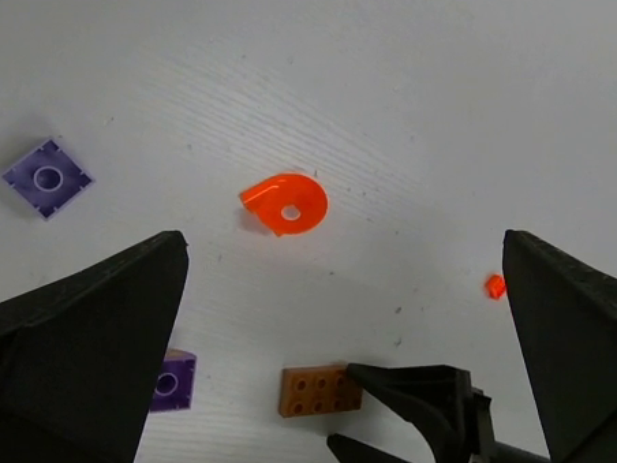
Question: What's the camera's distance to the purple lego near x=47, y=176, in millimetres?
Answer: Approximately 274 mm

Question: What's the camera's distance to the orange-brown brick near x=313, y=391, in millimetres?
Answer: Approximately 376 mm

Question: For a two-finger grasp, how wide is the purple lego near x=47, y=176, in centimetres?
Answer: Approximately 3.1 cm

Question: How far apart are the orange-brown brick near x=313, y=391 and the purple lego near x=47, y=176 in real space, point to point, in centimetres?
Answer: Approximately 22.2 cm

